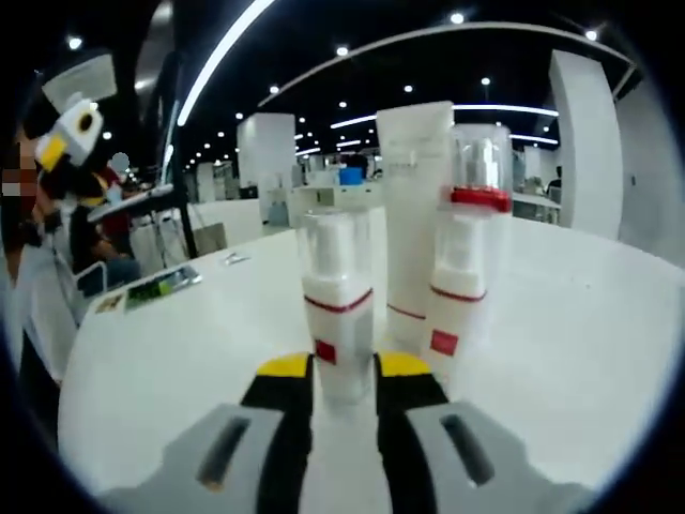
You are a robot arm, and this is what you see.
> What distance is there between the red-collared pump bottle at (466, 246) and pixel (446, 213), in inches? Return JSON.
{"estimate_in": 0.8}
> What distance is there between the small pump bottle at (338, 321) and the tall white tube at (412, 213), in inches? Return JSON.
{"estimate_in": 3.3}
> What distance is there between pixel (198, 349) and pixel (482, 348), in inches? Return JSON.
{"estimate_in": 10.2}
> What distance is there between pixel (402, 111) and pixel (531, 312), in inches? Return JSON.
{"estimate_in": 9.4}
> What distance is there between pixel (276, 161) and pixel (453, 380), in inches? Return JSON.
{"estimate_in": 185.7}
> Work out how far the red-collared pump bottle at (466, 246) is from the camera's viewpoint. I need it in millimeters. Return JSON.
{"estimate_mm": 91}
